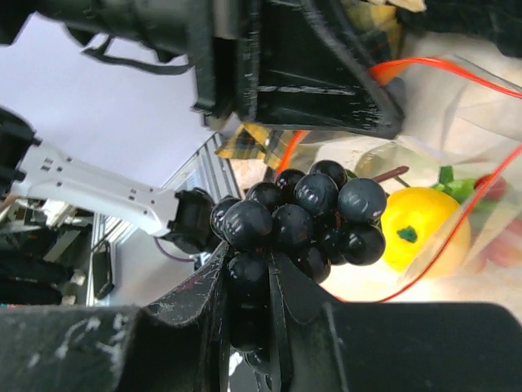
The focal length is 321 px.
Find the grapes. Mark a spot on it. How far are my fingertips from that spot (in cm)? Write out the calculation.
Where the fingertips would meet: pixel (253, 242), depth ≈ 14.9 cm
Grapes: pixel (293, 215), depth ≈ 12.5 cm
Ahead = object depth - fingertip depth = 12.5 - 14.9 = -2.4 cm
Right of the fingertips ≈ 1.7 cm
Down from the fingertips ≈ -1.3 cm
Straight-line distance = sqrt(ahead^2 + right^2 + down^2) = sqrt((-2.4)^2 + 1.7^2 + (-1.3)^2) = 3.2 cm
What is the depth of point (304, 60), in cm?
15.2
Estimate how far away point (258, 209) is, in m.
0.119
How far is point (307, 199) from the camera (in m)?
0.131
